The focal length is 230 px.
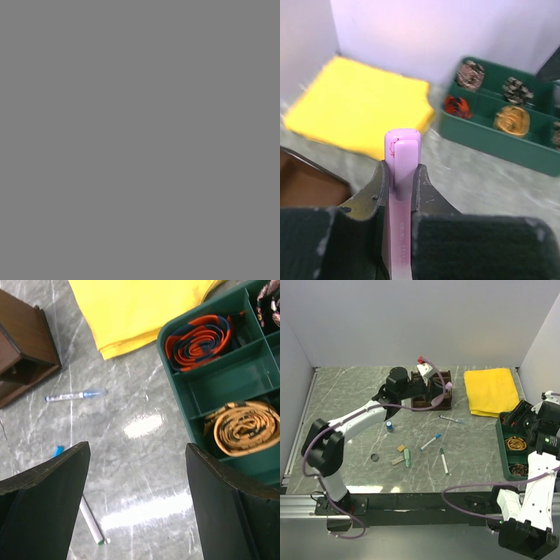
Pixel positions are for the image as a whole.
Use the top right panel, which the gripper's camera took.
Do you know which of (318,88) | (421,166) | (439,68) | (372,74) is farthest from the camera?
(439,68)

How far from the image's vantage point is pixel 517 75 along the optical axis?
0.57 m

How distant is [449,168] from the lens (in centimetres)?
47.7

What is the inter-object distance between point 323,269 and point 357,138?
1.474 ft

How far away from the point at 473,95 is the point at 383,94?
215 millimetres

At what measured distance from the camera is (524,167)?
49.7 cm

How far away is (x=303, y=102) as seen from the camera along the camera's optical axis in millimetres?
505

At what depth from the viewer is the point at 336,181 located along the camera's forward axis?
0.33 meters

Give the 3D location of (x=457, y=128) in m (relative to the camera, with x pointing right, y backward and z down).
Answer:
(0.077, -0.478, -0.024)

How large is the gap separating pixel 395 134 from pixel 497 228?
0.11m

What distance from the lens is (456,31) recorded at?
0.56m

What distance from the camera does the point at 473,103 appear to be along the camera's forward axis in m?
0.56

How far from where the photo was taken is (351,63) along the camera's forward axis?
1.973ft

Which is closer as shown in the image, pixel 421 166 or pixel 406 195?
pixel 406 195

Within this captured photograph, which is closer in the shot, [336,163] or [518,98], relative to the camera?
[336,163]

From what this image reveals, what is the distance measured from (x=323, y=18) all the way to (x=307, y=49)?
101 millimetres

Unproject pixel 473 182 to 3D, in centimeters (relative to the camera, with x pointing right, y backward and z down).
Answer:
(10.9, -46.2, 8.5)
